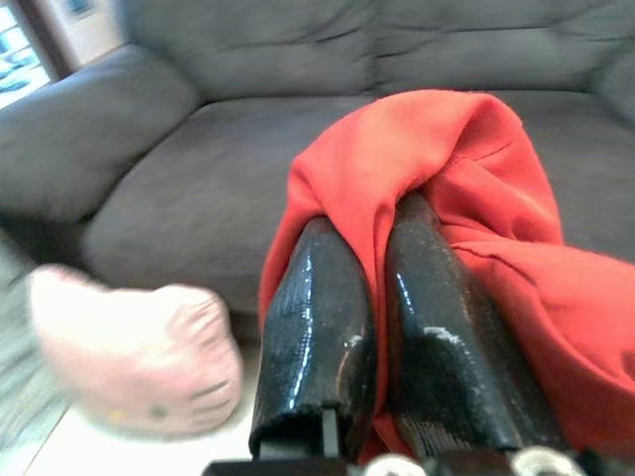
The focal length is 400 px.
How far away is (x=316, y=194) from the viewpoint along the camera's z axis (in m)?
0.076

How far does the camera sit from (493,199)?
0.092 metres

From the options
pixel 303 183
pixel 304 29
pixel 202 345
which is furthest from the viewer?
pixel 304 29

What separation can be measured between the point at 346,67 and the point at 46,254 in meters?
0.760

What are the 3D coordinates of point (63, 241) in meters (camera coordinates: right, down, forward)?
(-0.474, 0.020, 0.760)

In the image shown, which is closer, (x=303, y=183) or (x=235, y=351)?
(x=303, y=183)

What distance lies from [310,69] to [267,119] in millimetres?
179

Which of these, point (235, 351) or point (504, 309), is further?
point (235, 351)

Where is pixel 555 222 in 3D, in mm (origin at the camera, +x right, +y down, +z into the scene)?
(58, -2, 97)

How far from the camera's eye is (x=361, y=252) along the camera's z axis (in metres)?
0.064

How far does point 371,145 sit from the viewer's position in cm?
8.1

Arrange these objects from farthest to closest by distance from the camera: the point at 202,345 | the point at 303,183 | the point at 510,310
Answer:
the point at 202,345 > the point at 303,183 > the point at 510,310

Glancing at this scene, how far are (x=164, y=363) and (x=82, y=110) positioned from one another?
0.531 m

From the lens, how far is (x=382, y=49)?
0.909 m

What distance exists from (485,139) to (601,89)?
97.2cm

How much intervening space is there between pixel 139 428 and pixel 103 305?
0.302 m

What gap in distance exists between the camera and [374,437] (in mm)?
68

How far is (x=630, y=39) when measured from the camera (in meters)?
0.831

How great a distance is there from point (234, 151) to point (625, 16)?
0.840 meters

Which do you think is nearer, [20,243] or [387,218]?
[387,218]

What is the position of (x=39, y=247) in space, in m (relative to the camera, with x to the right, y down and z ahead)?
(-0.552, 0.033, 0.805)

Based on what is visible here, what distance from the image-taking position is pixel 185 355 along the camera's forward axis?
699 millimetres

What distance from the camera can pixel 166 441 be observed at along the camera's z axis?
820 mm
